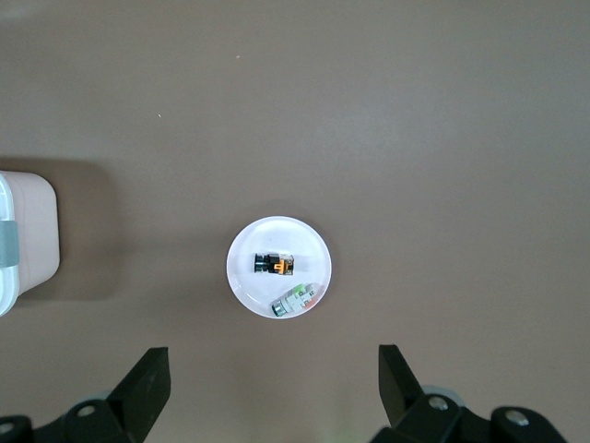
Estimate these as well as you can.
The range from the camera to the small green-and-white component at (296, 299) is 61.5cm.
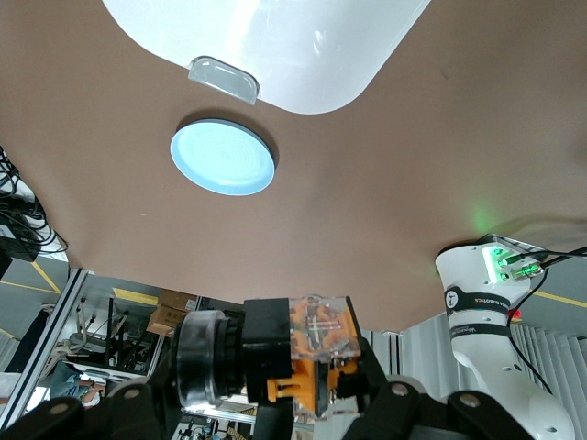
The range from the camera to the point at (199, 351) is 12.2cm.
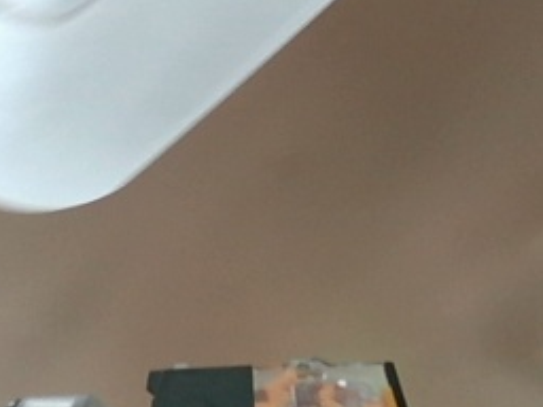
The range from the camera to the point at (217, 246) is 66.2cm.
